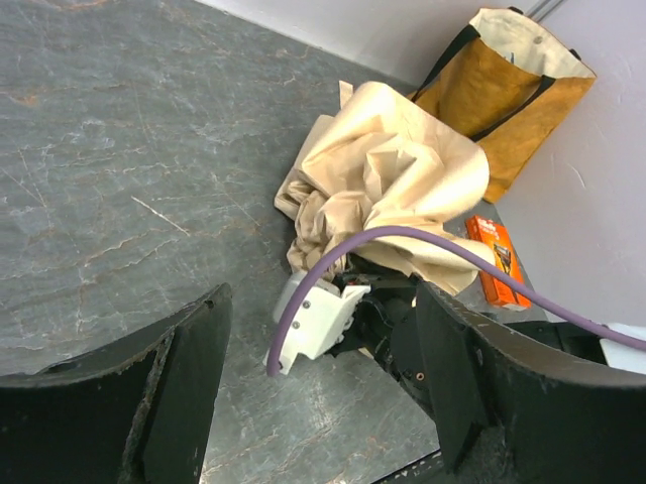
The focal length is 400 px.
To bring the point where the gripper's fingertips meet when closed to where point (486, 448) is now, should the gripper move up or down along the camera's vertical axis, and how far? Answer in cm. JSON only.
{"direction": "down", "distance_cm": 2.5}

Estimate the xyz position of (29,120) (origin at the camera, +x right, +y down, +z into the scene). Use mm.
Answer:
(-289, -119, 378)

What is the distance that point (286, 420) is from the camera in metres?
0.39

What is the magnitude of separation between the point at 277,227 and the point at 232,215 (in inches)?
2.32

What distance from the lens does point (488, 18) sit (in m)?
0.76

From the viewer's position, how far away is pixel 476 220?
761 millimetres

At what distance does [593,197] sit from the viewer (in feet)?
2.54

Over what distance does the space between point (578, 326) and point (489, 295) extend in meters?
0.42

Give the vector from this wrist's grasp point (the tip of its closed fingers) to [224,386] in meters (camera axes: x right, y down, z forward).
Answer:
(-0.097, 0.116, 0.222)

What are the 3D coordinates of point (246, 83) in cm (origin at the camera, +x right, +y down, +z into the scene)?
(-12.3, -23.9, 58.7)

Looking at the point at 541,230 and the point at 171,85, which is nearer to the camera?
the point at 171,85

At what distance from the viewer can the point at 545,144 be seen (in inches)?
33.35

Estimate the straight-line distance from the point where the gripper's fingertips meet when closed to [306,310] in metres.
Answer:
0.14

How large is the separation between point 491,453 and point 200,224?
398 mm

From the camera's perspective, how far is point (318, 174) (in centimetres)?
43.6

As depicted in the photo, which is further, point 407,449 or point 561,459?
point 407,449

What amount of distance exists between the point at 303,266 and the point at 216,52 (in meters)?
0.36

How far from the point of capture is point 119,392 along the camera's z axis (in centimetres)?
6.9

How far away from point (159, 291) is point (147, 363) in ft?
1.05

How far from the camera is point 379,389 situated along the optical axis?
473mm

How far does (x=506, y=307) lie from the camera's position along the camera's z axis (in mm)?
713

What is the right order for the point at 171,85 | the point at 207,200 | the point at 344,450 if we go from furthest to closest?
1. the point at 171,85
2. the point at 207,200
3. the point at 344,450

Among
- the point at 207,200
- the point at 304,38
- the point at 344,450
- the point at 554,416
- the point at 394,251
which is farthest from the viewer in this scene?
the point at 304,38

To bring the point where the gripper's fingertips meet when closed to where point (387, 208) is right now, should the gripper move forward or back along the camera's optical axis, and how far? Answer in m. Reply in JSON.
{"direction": "forward", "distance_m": 0.217}

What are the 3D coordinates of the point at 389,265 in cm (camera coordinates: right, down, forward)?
(6.0, 2.3, 39.7)

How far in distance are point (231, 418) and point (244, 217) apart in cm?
22.4

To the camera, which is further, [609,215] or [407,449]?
[609,215]
